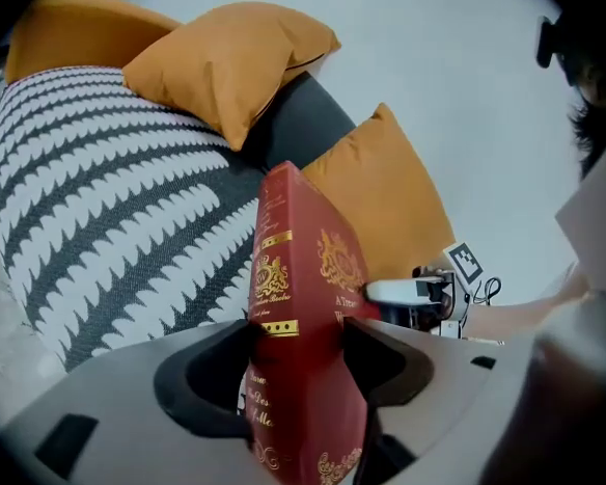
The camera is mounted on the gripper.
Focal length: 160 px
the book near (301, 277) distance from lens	84 millimetres.
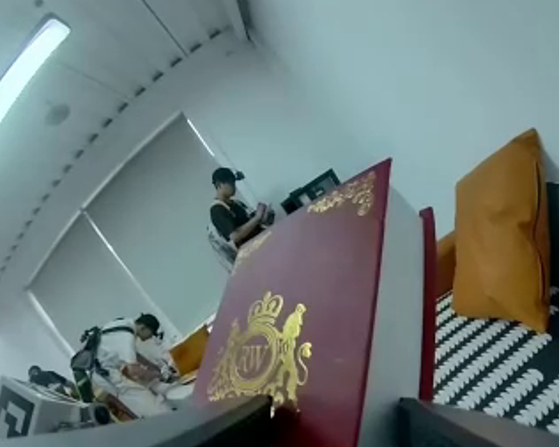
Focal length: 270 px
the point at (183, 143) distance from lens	2965 millimetres.
